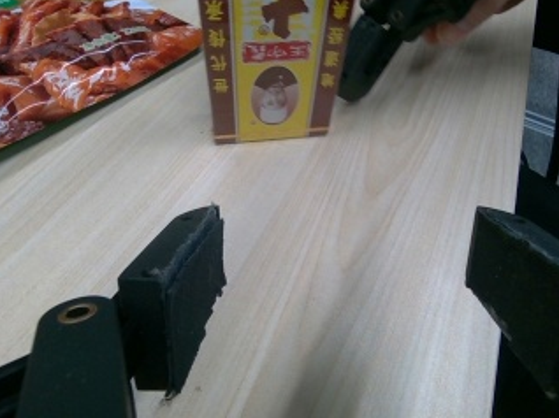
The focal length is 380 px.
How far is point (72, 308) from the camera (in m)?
0.065
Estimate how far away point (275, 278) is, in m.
0.155
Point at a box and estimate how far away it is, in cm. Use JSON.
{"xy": [275, 36], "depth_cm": 15.5}
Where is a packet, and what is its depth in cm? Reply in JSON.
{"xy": [43, 55], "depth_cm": 19.7}
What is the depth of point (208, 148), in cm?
18.9
